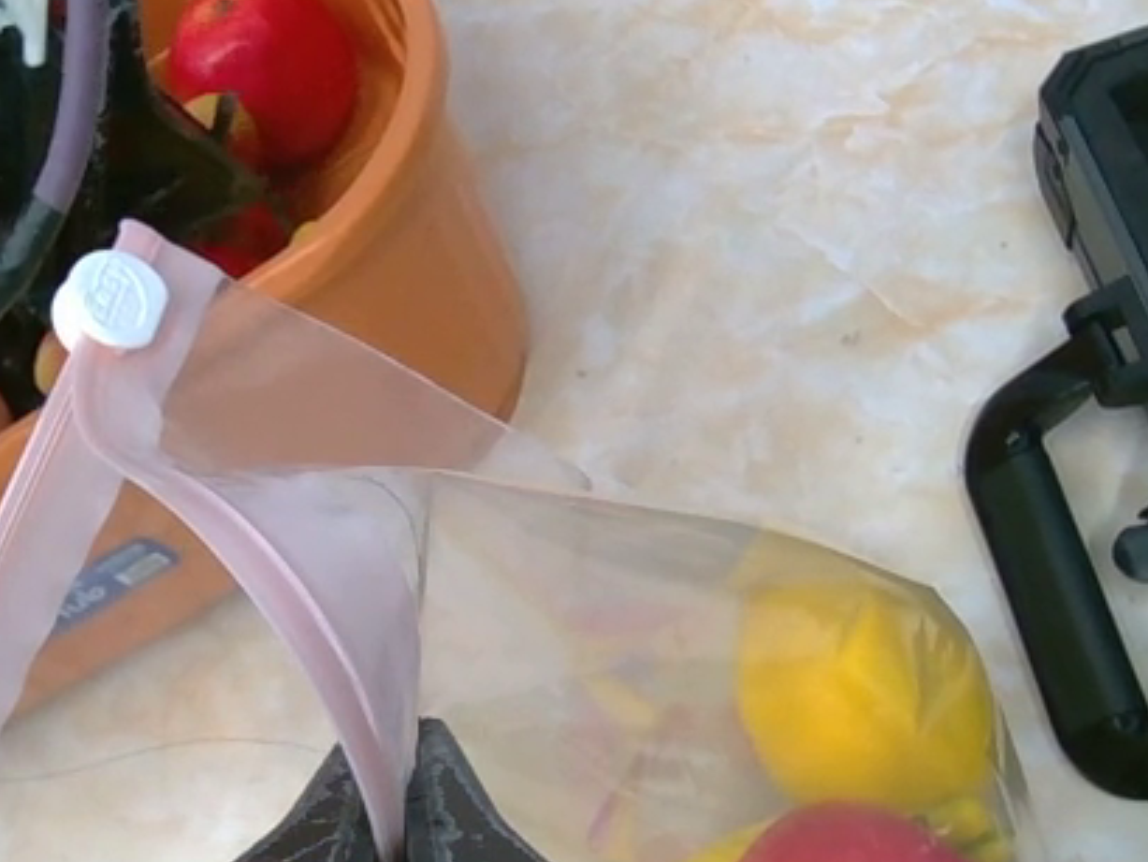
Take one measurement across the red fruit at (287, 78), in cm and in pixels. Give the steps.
Physical span: about 7.9 cm
Opposite edges: (188, 6), (347, 122)
Span in the image = sqrt((347 - 188)^2 + (122 - 6)^2) = 197 px
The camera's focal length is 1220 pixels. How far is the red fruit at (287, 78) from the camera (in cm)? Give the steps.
Distance = focal length * physical span / span in the image = 1220 * 7.9 / 197 = 48.9 cm
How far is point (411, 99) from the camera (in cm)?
33.2
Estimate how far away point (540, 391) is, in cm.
48.5
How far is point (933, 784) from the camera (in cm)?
32.0
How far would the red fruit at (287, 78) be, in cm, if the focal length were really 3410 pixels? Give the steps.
Distance = focal length * physical span / span in the image = 3410 * 7.9 / 197 = 136.7 cm
